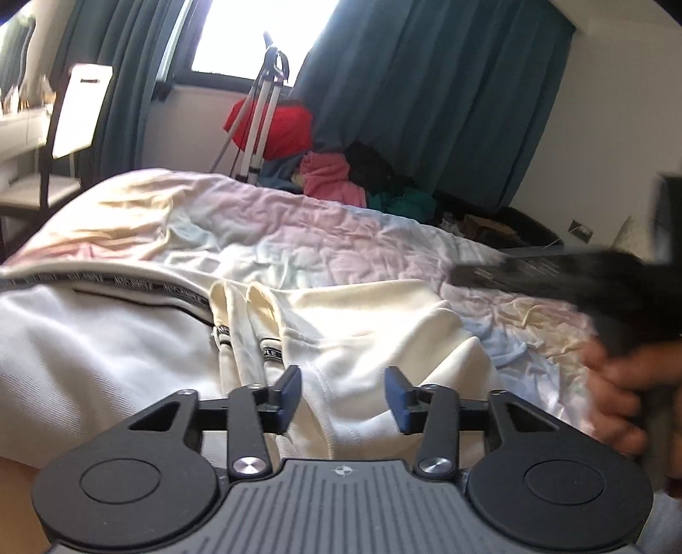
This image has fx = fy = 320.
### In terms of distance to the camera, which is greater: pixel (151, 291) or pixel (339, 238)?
pixel (339, 238)

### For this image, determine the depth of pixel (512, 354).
around 47.2 cm

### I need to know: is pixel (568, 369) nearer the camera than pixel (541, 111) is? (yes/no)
yes

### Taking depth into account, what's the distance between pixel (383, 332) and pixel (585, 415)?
around 39.4 cm

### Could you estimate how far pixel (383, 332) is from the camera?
around 33.4 cm

